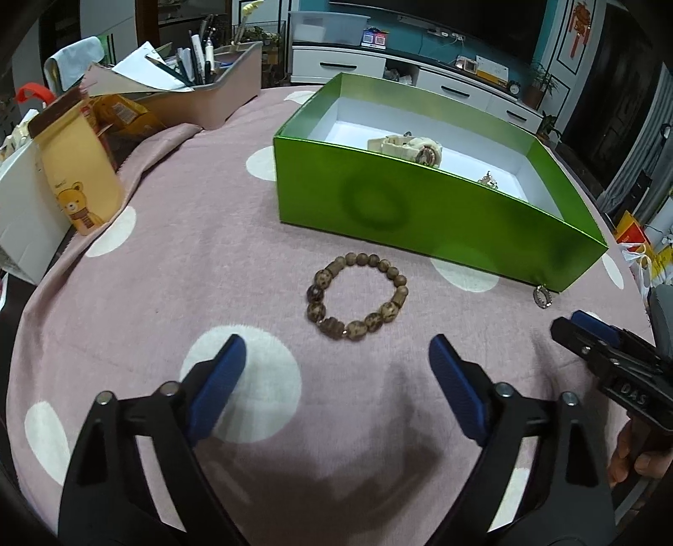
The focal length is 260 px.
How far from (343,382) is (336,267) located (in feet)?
0.242

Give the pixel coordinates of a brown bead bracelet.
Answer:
(357, 296)

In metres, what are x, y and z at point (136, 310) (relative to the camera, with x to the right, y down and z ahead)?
(-0.137, 0.030, 0.136)

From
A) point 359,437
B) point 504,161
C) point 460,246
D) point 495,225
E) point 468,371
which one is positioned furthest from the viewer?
point 504,161

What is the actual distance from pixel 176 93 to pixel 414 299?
0.338 m

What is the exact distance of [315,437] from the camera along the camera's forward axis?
0.112 metres

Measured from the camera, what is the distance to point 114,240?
0.541 ft

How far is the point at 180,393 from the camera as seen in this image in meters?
0.064

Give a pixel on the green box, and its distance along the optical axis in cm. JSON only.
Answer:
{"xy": [420, 219], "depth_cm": 16.1}

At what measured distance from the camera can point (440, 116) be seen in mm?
266

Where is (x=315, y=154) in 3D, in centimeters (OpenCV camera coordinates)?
(-1.2, -6.4, 13.8)

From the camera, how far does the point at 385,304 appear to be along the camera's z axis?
15.2 centimetres

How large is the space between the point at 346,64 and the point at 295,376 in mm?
1777

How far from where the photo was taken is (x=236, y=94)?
11.60 inches

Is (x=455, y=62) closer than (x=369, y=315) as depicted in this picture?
No

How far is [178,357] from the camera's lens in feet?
0.412

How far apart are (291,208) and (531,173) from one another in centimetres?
30.8

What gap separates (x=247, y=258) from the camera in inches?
6.75

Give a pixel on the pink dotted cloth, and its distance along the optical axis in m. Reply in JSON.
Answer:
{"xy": [176, 261], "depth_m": 0.163}

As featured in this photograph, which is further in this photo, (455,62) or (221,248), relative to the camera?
(455,62)
